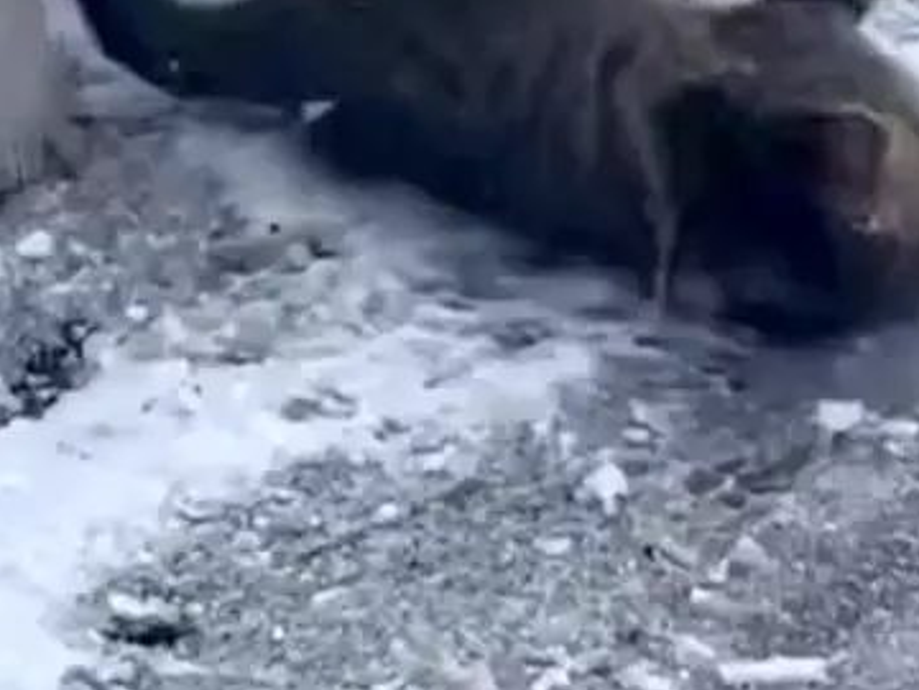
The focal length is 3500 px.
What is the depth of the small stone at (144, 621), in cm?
344.7
